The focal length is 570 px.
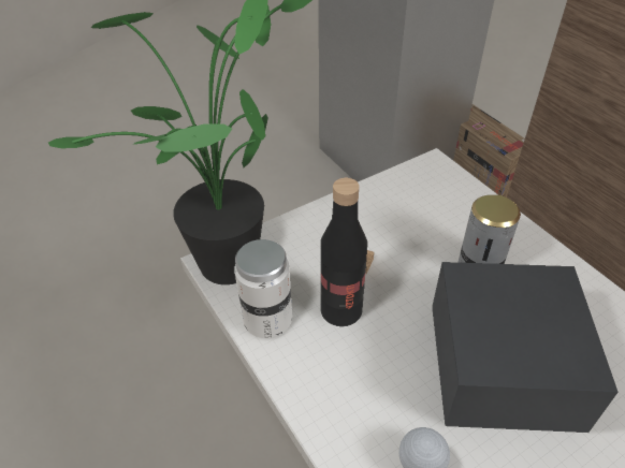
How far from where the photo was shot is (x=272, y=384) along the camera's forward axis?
0.735 meters

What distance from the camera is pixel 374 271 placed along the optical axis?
87.1cm

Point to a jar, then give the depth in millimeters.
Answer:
(263,288), 705 millimeters

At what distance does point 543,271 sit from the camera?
0.737 meters

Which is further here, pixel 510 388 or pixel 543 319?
pixel 543 319

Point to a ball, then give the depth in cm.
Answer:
(424, 453), 61.3 cm

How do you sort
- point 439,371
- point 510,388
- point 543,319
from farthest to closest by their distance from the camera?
1. point 439,371
2. point 543,319
3. point 510,388

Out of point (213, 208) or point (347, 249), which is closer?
point (347, 249)

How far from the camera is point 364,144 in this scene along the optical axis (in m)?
1.915

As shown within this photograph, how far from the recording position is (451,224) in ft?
3.084

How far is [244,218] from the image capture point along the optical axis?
2.592 ft

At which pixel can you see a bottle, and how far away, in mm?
(343,258), 700 mm

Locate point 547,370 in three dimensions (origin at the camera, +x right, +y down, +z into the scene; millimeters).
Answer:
(261, 153, 633)

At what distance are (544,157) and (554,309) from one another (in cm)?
63.9

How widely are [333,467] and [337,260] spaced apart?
242 mm

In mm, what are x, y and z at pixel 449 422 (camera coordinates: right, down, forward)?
(165, 227, 683)

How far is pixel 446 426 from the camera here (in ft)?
2.268

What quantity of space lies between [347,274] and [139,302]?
3.730ft

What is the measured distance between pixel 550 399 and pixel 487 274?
172mm

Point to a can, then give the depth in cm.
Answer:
[490, 230], 77.4 cm

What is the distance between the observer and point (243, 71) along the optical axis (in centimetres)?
264.7
